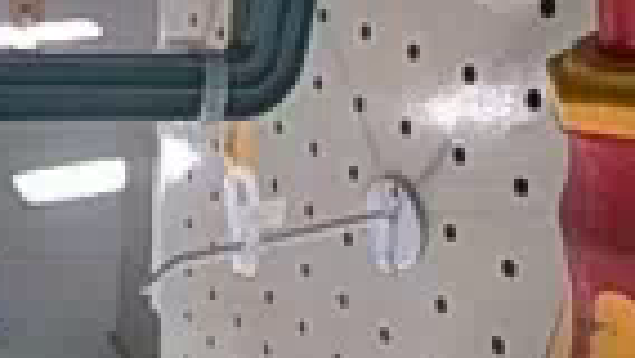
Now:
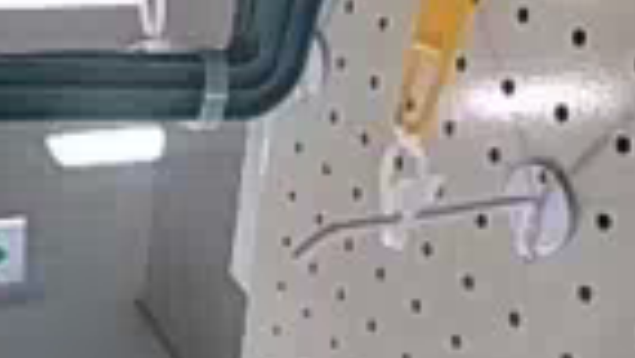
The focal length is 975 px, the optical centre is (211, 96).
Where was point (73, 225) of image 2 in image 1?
[40, 265]
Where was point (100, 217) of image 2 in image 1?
[69, 251]
